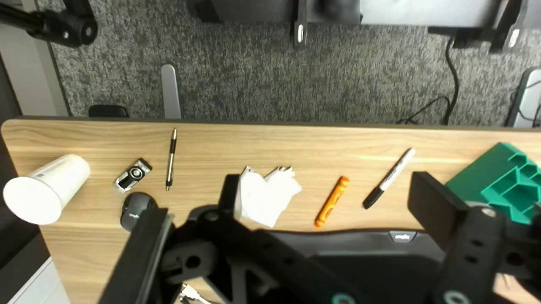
<question>How far away from the viewer does the spot at [234, 45] sit? Answer in a sentence.</question>
<answer>That's 1.124 m.</answer>
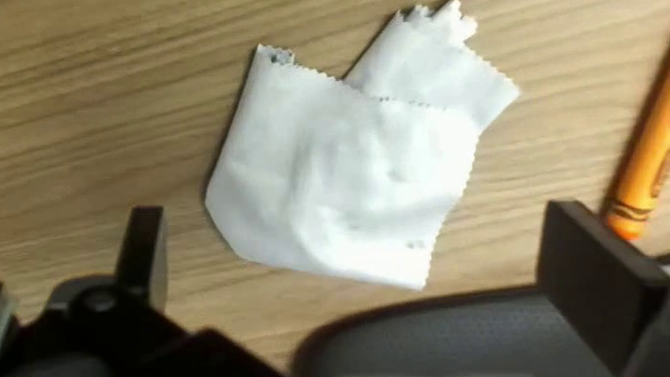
<question>How far away from the viewer does the spot at [666, 132] sit? Answer in a sentence.</question>
<answer>That's 0.307 m.</answer>
